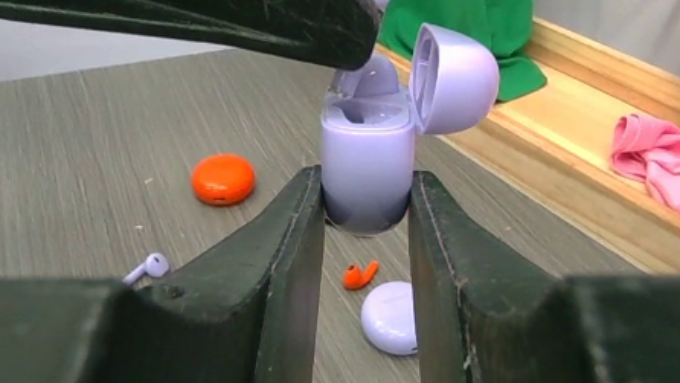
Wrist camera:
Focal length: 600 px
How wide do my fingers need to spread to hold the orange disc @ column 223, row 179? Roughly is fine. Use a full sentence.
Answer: The physical width of the orange disc @ column 223, row 179 comes out to 2 in.
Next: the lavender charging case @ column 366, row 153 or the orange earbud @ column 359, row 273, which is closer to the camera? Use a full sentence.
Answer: The lavender charging case @ column 366, row 153 and the orange earbud @ column 359, row 273 differ in depth, and the closer of them is the lavender charging case.
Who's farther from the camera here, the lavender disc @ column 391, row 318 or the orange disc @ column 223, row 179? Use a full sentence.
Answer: Depth comparison of the lavender disc @ column 391, row 318 and the orange disc @ column 223, row 179: the farther is the orange disc.
